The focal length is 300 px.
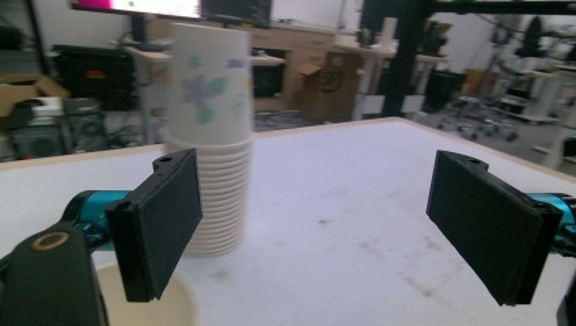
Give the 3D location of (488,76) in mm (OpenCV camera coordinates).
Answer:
(2655, -1141, 3879)

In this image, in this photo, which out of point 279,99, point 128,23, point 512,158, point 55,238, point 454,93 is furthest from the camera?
point 454,93

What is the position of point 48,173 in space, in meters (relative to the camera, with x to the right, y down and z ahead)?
(-0.283, 0.012, 0.345)

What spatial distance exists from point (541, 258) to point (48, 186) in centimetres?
40.9

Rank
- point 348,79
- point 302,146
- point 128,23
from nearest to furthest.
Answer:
point 302,146 < point 128,23 < point 348,79

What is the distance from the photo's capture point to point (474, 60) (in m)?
4.260

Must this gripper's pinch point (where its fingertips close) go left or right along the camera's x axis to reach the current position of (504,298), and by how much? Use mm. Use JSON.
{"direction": "right", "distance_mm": 42}

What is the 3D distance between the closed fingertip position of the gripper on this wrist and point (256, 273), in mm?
160

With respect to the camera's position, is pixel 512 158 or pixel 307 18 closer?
pixel 512 158

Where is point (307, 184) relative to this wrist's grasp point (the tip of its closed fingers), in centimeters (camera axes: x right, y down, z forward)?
(1.7, 2.1, 28.3)

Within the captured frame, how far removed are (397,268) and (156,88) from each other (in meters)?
1.795

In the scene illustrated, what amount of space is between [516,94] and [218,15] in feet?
12.780

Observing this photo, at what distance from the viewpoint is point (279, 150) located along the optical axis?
1.618 ft

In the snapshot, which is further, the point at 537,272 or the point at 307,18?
the point at 307,18

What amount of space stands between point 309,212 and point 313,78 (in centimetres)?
258.3

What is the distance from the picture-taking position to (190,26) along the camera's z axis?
187mm

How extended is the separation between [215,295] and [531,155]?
11.153ft

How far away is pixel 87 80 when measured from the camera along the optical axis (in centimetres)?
232.7

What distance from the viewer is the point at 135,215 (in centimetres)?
6.3

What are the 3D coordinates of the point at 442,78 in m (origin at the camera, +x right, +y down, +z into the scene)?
(1.957, -1.076, 3.727)

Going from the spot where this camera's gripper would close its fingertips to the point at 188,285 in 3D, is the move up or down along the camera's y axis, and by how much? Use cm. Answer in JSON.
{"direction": "down", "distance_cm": 8.3}

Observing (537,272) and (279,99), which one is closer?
(537,272)

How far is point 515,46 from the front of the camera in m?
3.924

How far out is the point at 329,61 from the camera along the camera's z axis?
2.632 m

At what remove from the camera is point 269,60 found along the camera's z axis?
1696 mm

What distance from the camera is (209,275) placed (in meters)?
0.237

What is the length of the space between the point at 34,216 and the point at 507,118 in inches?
179.31
